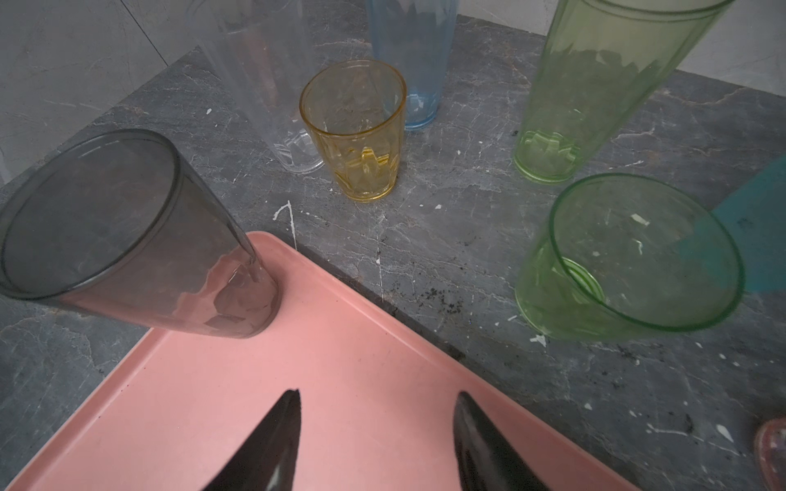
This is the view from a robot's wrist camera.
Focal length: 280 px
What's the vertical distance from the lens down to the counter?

22.7 centimeters

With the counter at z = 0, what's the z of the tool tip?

12.1 centimeters

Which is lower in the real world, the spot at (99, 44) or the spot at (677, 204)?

The spot at (99, 44)

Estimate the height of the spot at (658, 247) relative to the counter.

6.4 centimeters

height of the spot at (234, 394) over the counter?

0.0 centimeters

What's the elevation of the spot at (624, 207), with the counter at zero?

7.4 centimeters

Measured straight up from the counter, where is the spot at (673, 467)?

0.0 centimeters

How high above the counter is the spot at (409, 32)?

10.1 centimeters

